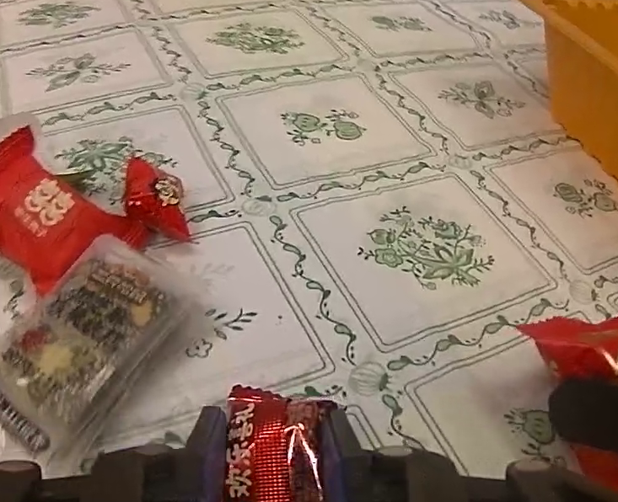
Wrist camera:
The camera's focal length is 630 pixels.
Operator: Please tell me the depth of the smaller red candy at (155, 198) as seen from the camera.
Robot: 21.6 cm
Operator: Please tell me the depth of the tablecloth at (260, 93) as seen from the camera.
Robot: 30.5 cm
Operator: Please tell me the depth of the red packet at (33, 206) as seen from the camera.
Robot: 19.1 cm
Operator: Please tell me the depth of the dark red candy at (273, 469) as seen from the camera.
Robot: 13.4 cm
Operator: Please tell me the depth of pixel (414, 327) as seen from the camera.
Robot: 21.1 cm
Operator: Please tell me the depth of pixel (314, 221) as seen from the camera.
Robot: 24.3 cm
